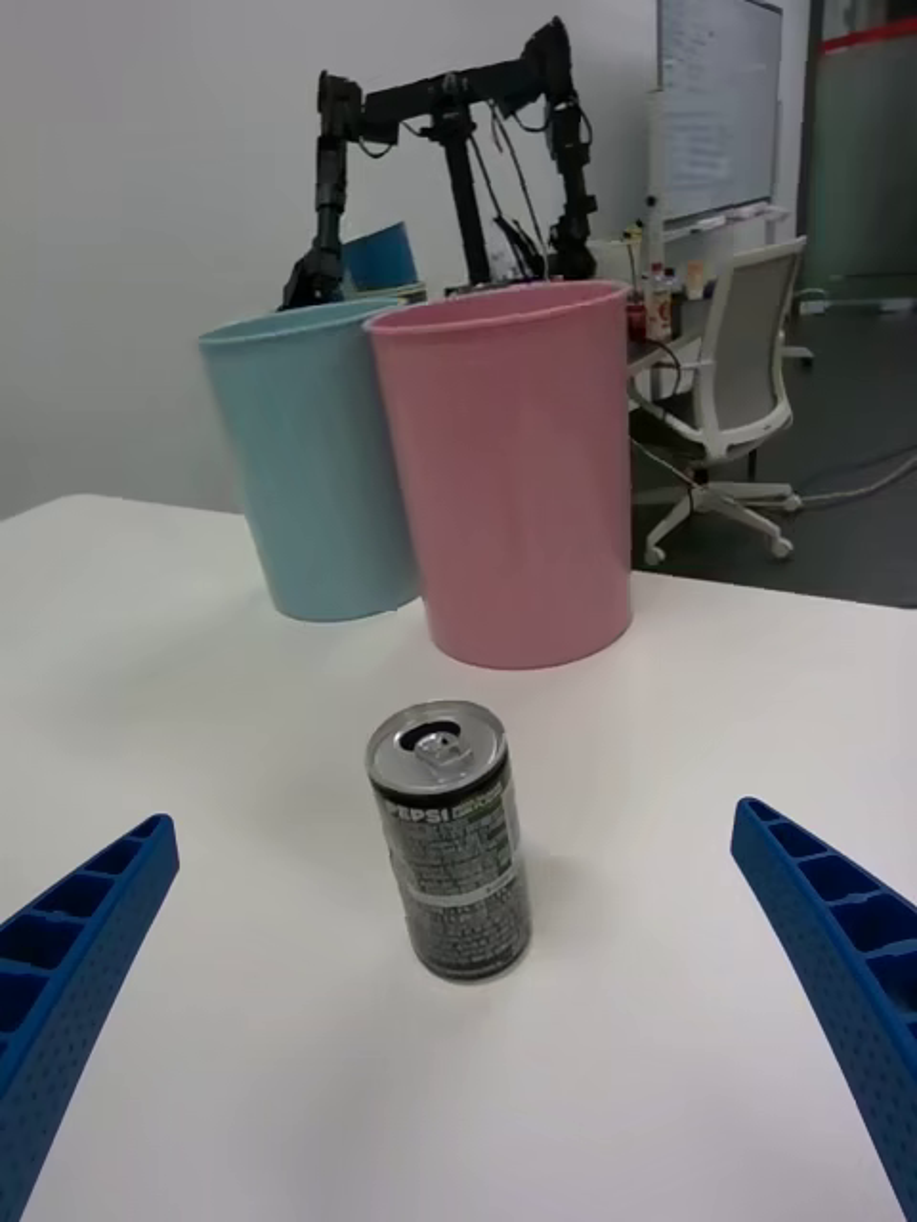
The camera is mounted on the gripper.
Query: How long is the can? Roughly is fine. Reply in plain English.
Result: My estimate is 112 millimetres.
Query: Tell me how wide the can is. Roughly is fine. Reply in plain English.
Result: It's about 49 millimetres across.
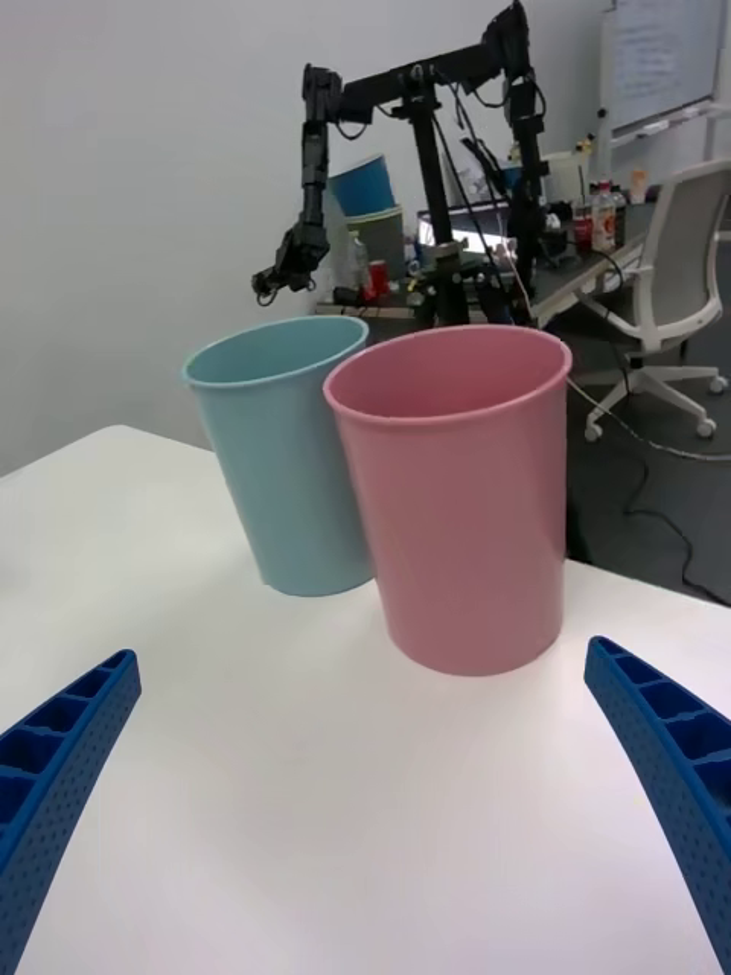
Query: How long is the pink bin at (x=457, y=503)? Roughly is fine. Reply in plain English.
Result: My estimate is 263 millimetres.
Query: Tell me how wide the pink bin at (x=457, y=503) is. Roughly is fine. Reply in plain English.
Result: It's about 144 millimetres across.
